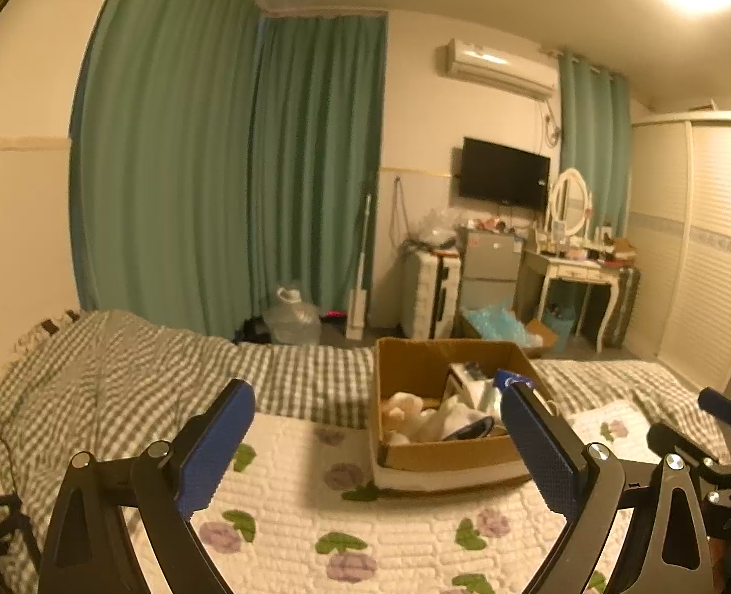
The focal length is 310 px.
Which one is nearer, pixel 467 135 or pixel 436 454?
pixel 436 454

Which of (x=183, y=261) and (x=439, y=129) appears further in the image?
(x=439, y=129)

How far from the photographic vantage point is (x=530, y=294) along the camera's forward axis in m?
2.05

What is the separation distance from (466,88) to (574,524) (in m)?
2.46

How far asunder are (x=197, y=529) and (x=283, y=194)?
2.15 meters

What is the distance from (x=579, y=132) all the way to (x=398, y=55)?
154.6 centimetres

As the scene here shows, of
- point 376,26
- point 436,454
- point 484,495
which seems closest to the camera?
point 436,454

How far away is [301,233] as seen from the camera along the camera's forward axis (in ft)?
7.22

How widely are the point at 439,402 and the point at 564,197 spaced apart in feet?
7.46

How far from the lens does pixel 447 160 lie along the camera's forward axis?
2000 mm

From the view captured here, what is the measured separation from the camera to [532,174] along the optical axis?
194.1 cm

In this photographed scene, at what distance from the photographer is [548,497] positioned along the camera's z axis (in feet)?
0.22

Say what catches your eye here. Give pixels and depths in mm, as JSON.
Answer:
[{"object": "plush", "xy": [403, 413], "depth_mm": 369}]

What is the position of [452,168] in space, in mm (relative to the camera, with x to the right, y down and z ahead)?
(607, -904, 2017)

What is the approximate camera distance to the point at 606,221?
2004mm

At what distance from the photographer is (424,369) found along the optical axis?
44.8 cm

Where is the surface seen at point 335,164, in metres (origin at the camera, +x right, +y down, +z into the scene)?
(-0.219, -0.936, 2.077)

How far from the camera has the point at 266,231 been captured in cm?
216.3
